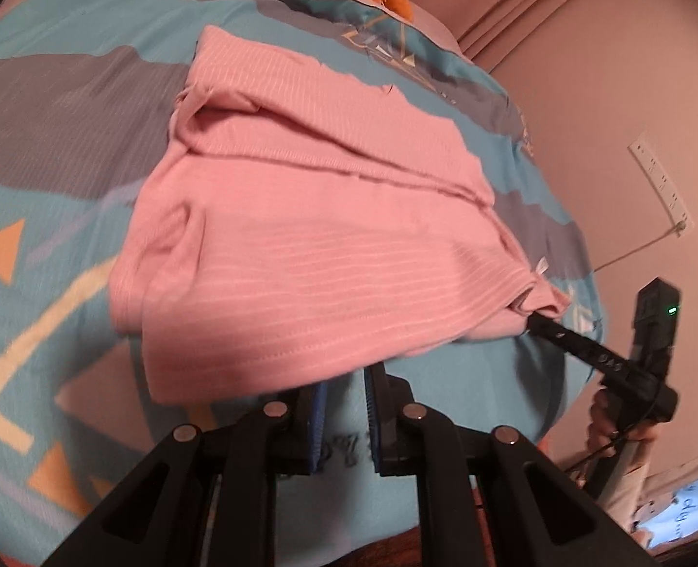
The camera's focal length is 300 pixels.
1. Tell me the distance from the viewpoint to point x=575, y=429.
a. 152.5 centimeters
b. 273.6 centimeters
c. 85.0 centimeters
c
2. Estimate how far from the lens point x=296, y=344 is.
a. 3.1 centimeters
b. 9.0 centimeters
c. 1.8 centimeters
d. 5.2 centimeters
b
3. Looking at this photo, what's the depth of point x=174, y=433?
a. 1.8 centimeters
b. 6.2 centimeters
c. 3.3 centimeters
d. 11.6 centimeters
b
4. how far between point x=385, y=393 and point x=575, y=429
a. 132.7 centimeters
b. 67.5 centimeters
a
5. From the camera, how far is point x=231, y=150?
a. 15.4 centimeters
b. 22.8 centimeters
a
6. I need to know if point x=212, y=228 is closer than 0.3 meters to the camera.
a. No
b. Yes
b
